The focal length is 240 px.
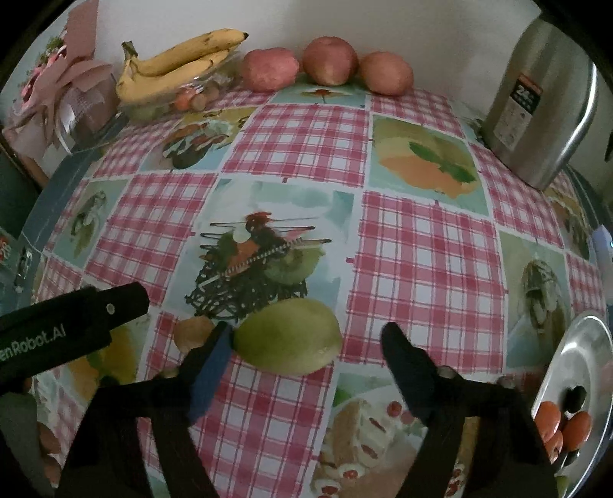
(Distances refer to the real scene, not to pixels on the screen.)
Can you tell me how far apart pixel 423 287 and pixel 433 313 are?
18mm

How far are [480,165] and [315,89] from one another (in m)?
0.219

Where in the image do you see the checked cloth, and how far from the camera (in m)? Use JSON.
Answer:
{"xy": [422, 249], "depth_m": 0.144}

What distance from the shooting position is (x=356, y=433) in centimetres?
10.3

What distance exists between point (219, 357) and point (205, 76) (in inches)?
12.00

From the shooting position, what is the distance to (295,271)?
5.67 inches

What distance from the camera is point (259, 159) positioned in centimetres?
18.5

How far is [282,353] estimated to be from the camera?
97 mm

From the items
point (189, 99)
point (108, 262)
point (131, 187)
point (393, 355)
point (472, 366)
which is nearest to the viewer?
point (393, 355)

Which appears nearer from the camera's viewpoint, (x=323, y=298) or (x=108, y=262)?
(x=323, y=298)

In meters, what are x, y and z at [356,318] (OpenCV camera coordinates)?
(0.029, 0.032, 0.130)

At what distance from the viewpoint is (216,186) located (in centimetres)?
17.7

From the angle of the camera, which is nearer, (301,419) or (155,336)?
(301,419)

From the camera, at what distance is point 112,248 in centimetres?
16.3

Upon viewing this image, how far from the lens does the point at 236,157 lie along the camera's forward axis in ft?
0.621

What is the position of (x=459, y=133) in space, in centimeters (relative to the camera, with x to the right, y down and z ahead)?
(18.1, -15.3, 20.1)

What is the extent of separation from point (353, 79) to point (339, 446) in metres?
0.385

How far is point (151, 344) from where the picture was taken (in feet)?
0.422
